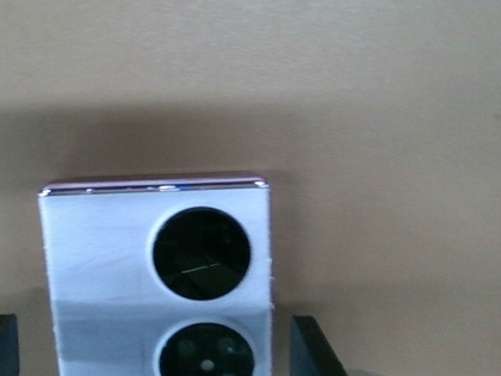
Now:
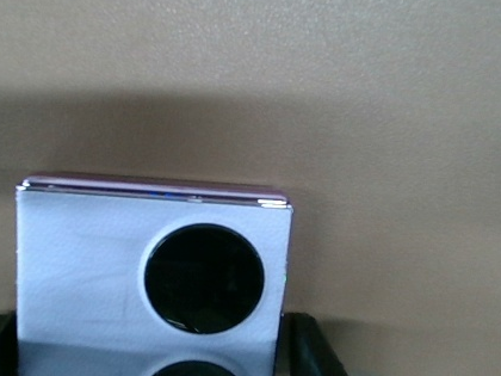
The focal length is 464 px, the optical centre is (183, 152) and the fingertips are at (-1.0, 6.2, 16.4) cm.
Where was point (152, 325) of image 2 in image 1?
[163, 297]
